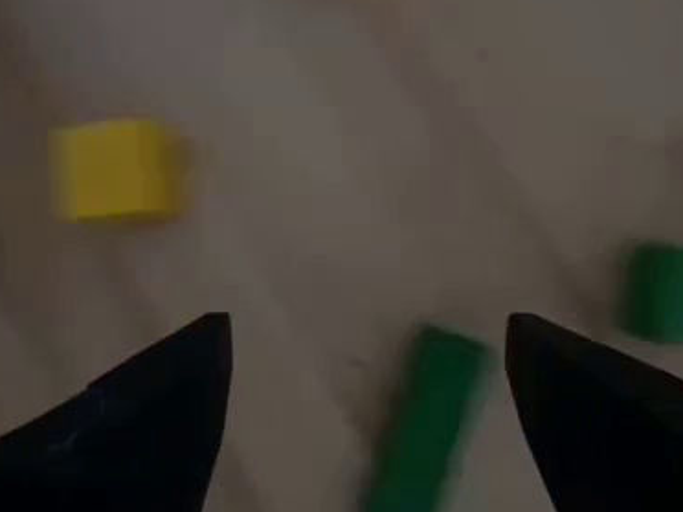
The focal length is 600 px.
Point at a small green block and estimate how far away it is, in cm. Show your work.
Location: (448, 360)
Edges: (389, 430), (457, 453)
Size in pixels = √((457 − 389)² + (453 − 430)²) = 72 px
Real size ≈ 2.3 cm
Depth = focal length × real size / size in pixels = 600 × 2.3 / 72 = 19.2 cm
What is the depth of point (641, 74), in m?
0.206
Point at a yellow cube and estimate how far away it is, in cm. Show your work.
Location: (118, 164)
Edges: (59, 170), (179, 167)
Size in pixels = √((179 − 59)² + (170 − 167)²) = 120 px
Real size ≈ 3.8 cm
Depth = focal length × real size / size in pixels = 600 × 3.8 / 120 = 19.0 cm
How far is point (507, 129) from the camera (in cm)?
21.0
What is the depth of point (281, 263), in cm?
21.6
